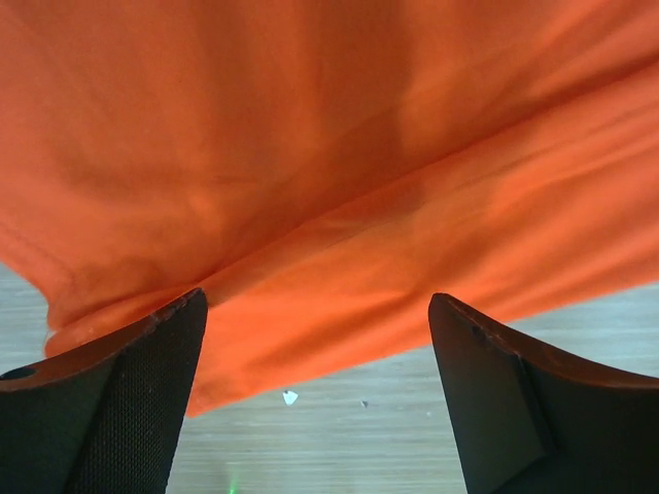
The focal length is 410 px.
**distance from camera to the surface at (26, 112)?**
Depth: 0.13 m.

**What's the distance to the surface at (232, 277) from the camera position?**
Somewhere near 0.17 m.

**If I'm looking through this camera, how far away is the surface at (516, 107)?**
Somewhere near 0.12 m.

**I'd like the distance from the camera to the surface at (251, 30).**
Looks like 0.11 m.

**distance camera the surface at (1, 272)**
0.18 m from the camera.

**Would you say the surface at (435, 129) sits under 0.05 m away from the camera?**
no

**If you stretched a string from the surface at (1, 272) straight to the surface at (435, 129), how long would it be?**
Estimated: 0.19 m.

